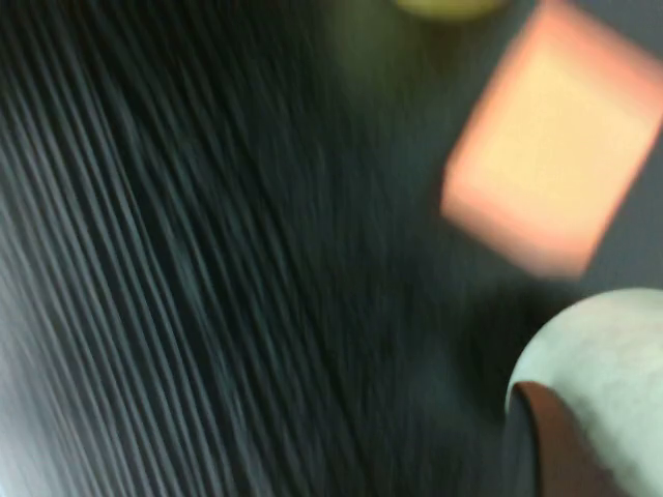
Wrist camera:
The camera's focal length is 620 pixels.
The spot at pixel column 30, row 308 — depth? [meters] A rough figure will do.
0.23 m.
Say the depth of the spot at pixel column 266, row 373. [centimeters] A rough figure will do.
23 cm.
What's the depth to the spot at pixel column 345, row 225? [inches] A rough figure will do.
9 in.
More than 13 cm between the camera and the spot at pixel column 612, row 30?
Yes.
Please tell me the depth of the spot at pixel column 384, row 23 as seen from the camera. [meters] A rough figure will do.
0.24 m.
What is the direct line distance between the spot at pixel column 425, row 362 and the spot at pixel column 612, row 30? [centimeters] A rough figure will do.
14 cm.
